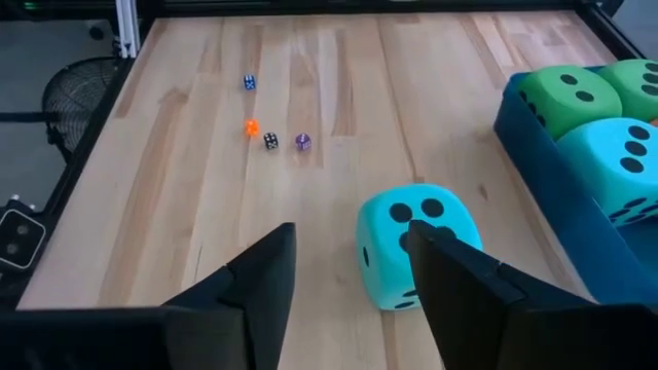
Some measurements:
the teal die at (609,149) from gripper fingertips	30.0 centimeters
the small black die at (270,137) left or right of hand	Left
fingertip plane to the small black die at (270,137)	28.9 centimeters
